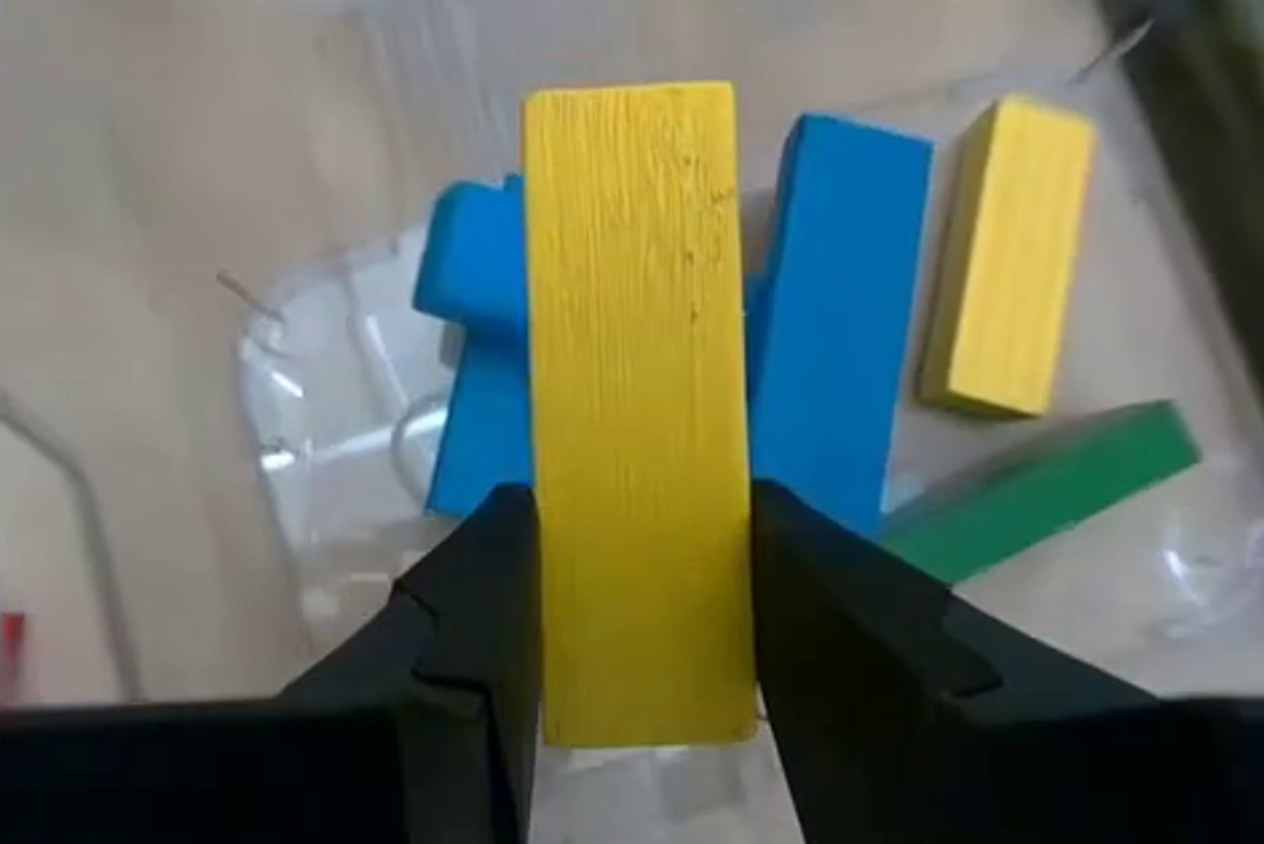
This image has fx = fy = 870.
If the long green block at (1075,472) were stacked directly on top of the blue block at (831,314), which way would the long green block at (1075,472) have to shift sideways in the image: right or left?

Left

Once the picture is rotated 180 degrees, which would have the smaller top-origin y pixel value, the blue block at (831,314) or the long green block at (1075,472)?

The long green block

